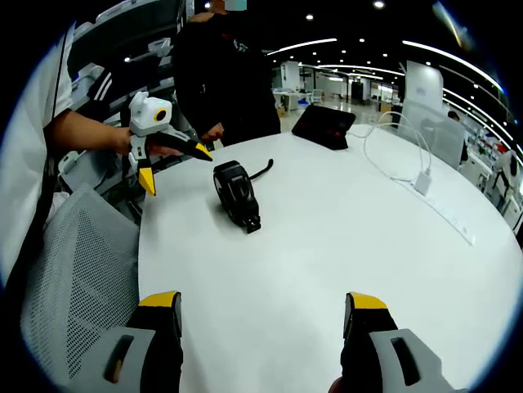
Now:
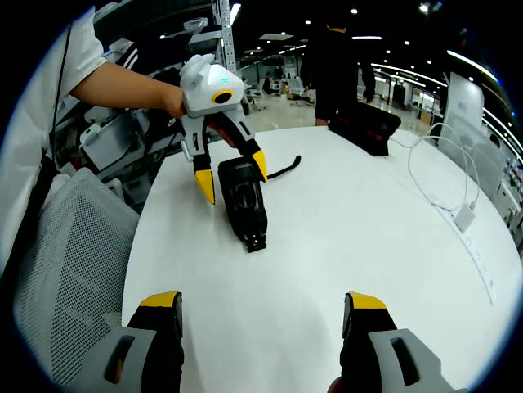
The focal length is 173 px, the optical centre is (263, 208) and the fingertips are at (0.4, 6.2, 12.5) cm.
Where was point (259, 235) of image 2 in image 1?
[253, 218]
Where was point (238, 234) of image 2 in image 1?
[236, 221]
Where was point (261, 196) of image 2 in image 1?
[251, 188]
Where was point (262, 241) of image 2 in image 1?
[257, 222]
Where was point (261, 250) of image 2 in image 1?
[257, 231]
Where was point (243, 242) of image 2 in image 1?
[241, 226]
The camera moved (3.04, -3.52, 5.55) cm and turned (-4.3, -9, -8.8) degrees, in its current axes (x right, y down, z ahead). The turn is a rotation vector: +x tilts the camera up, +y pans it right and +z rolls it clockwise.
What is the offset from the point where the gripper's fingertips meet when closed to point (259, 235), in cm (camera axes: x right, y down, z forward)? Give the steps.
Same point in image 1: (253, 218)
Lens distortion: small
With the camera's turn undone = (253, 218) rotated by (4.3, 9, 8.8) degrees = (280, 205)
Disparity in y = 205 - 235 = -30 px
Pixels from centre = 205 - 208 = -3 px
Depth = (focal length × move down - pixels from centre × move ahead) / disparity = (173 × (-3.52) - (-3) × 5.55) / (-30) = (-608.96 - (-16.65)) / (-30) = -592.31 / (-30) = 19.7 cm
Right of the camera = (x - centre x) × depth / focal length = (259 - 263) × 19.7 / 173 = -0.5 cm
Down from the camera = (y - centre y) × depth / focal length = (235 - 208) × 19.7 / 173 = 3.1 cm
Offset = (right, down, depth) - fingertips = (-0.5, 3.1, 19.7) - (0.4, 6.2, 12.5) = (-0.9, -3.1, 7.2) cm
If I closed now, would that point be between the fingertips? no
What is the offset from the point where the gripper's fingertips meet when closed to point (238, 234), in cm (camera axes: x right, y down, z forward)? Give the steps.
Same point in image 1: (236, 221)
Lens distortion: small
With the camera's turn undone = (236, 221) rotated by (4.3, 9, 8.8) degrees = (263, 206)
Disparity in y = 206 - 234 = -28 px
Pixels from centre = 206 - 208 = -2 px
Depth = (focal length × move down - pixels from centre × move ahead) / disparity = (173 × (-3.52) - (-2) × 5.55) / (-28) = (-608.96 - (-11.1)) / (-28) = -597.86 / (-28) = 21.4 cm
Right of the camera = (x - centre x) × depth / focal length = (238 - 263) × 21.4 / 173 = -3.1 cm
Down from the camera = (y - centre y) × depth / focal length = (234 - 208) × 21.4 / 173 = 3.2 cm
Offset = (right, down, depth) - fingertips = (-3.1, 3.2, 21.4) - (0.4, 6.2, 12.5) = (-3.5, -3.0, 8.9) cm
If I closed now, would that point be between the fingertips? no
